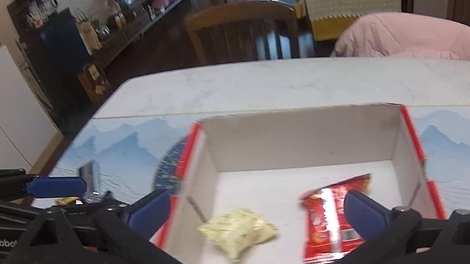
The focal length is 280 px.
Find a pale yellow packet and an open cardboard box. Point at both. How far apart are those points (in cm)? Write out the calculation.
Pale yellow packet: pixel (240, 232), depth ≈ 31.0 cm
Open cardboard box: pixel (302, 142), depth ≈ 38.5 cm
Offset in the image plane ≈ 13.0 cm
Depth offset = 38.5 − 31.0 = 7.5 cm
Straight-line distance = √(offset in the image plane² + depth offset²) = √(13.0² + 7.5²) = 15.0 cm
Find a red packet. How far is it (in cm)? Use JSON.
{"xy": [330, 220], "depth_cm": 31.3}
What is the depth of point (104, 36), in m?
2.537
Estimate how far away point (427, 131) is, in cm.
41.5
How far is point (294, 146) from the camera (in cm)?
39.2
